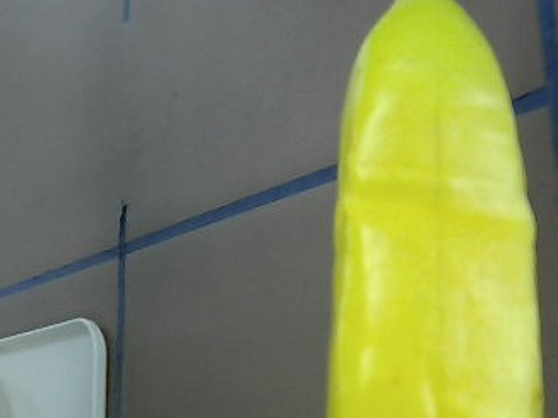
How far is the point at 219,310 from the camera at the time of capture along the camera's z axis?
546 millimetres

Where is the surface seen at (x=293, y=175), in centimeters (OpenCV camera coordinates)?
(1.0, -2.1, 51.1)

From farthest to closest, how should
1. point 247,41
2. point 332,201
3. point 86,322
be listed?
1. point 86,322
2. point 247,41
3. point 332,201

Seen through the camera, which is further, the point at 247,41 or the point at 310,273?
the point at 247,41

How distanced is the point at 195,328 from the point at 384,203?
1.499 feet

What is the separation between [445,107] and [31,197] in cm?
74.6

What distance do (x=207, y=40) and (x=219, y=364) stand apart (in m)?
0.25

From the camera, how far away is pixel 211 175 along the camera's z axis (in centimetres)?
58.3

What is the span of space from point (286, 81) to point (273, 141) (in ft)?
0.13

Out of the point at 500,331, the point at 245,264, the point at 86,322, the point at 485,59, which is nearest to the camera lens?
the point at 500,331

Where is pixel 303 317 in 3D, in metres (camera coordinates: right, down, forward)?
(0.015, 0.066, 0.480)

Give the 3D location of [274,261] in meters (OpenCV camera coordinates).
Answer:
(-0.003, 0.034, 0.510)

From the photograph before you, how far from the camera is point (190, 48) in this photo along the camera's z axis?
0.63 metres

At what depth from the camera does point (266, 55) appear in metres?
0.56

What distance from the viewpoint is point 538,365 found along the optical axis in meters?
0.12

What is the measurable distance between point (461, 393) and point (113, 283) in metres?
0.58

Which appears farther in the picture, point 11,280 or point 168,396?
point 11,280

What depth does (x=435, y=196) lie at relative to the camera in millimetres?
123

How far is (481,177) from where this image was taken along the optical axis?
125 mm

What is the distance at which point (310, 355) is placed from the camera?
46.9 centimetres

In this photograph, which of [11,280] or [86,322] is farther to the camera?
[11,280]

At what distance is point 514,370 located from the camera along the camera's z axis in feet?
0.37

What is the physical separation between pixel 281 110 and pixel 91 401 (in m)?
0.30
